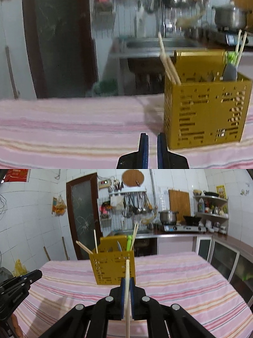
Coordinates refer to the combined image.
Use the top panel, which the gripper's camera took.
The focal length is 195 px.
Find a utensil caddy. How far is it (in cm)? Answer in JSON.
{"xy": [207, 111], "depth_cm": 32.5}
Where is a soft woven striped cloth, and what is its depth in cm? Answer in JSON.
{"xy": [57, 142], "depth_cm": 34.6}
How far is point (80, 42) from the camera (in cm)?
153.7
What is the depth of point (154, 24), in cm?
147.4
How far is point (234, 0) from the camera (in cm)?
149.9
